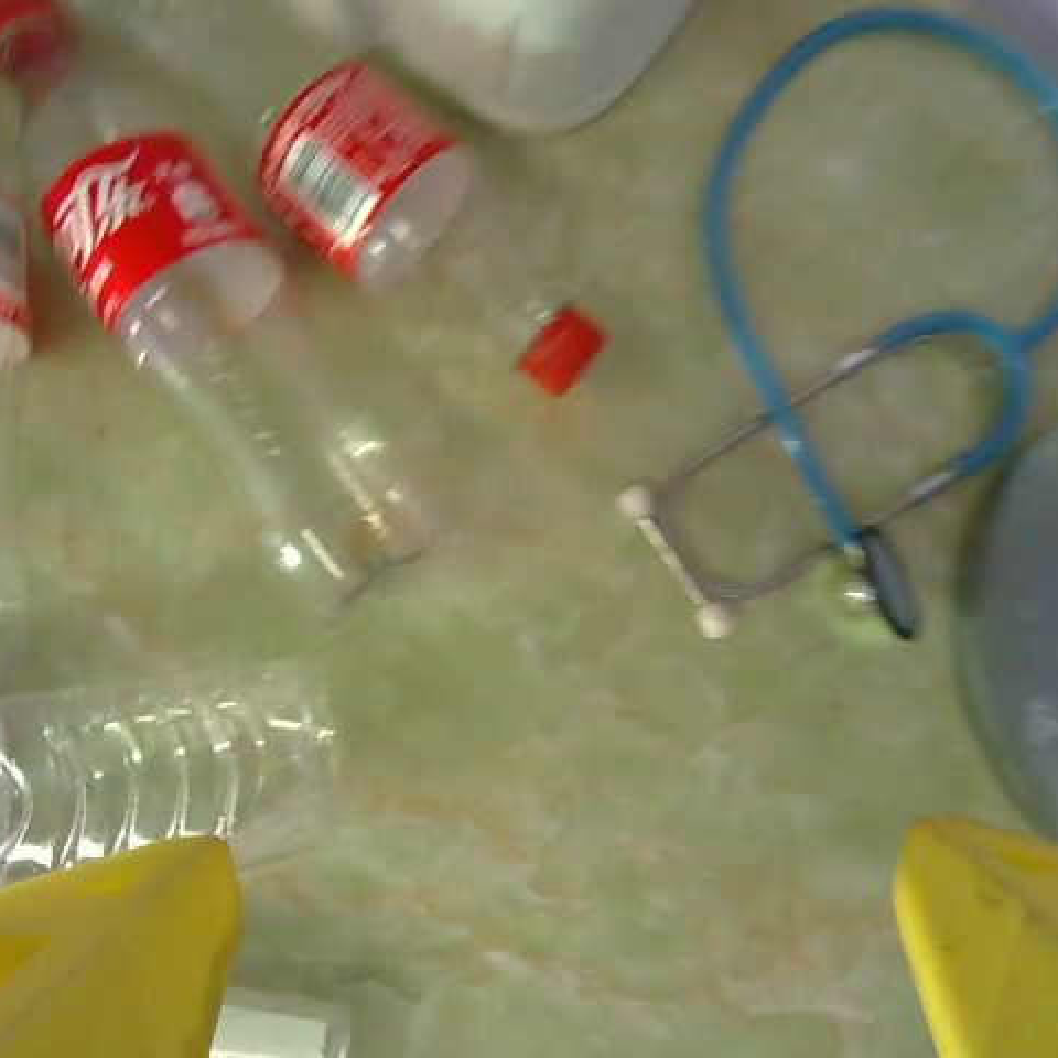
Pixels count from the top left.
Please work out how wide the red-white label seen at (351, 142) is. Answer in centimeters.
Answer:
Roughly 5.7 cm
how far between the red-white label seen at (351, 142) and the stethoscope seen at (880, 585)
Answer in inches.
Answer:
Roughly 9.5 in
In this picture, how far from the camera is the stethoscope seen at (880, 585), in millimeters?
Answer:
Roughly 317 mm
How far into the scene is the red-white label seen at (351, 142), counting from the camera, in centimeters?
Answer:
Roughly 27.6 cm
